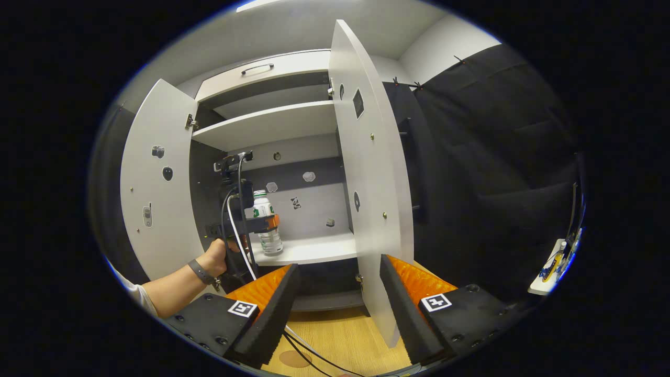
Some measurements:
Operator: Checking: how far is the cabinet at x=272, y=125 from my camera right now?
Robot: Maybe 0.459 meters.
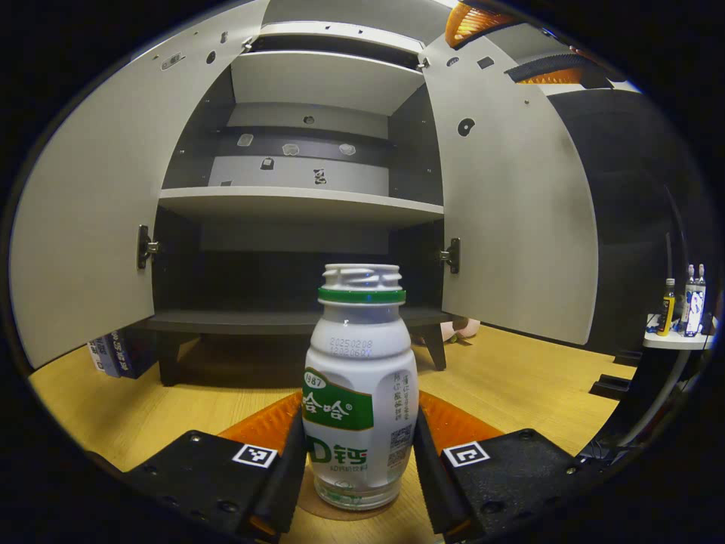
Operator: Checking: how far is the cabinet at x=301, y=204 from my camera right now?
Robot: Maybe 0.352 meters.
